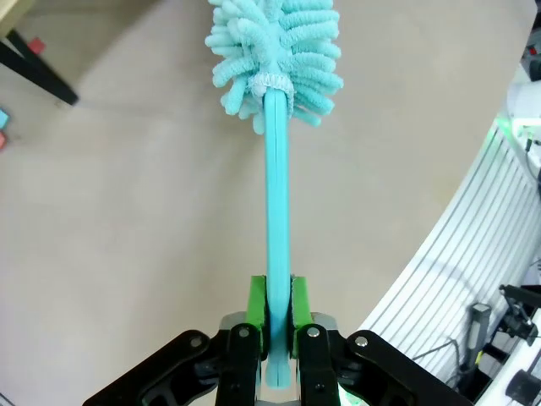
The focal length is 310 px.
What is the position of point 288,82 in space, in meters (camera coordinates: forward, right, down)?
(0.123, 0.006, -0.053)

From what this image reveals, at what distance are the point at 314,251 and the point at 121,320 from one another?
21.5cm

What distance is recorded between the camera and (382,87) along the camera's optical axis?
316mm

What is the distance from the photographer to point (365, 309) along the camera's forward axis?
0.336 meters

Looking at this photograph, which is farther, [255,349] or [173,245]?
[173,245]

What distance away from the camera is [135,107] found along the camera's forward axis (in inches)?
10.29

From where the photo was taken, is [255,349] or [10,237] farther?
[10,237]

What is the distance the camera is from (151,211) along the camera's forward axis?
273mm

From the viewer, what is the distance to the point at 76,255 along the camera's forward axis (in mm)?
259

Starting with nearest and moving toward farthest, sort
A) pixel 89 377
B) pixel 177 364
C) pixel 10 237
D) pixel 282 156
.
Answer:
1. pixel 177 364
2. pixel 282 156
3. pixel 10 237
4. pixel 89 377

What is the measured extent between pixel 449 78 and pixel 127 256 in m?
0.440

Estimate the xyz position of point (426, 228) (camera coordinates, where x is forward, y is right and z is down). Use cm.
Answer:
(34.6, 18.6, 2.5)

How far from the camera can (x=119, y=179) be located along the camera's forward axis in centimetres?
26.4

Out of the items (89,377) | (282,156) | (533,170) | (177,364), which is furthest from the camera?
(533,170)

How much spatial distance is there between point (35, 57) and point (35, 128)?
0.083 metres

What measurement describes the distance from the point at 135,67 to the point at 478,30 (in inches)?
19.29

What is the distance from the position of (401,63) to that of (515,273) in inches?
25.34

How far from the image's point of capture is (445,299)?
21.45 inches

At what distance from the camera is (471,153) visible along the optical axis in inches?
13.99

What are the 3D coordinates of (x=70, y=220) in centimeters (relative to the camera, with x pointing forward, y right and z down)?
(25.5, -20.0, 1.2)

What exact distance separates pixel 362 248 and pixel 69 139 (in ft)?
1.069

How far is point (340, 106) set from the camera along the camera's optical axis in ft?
1.005
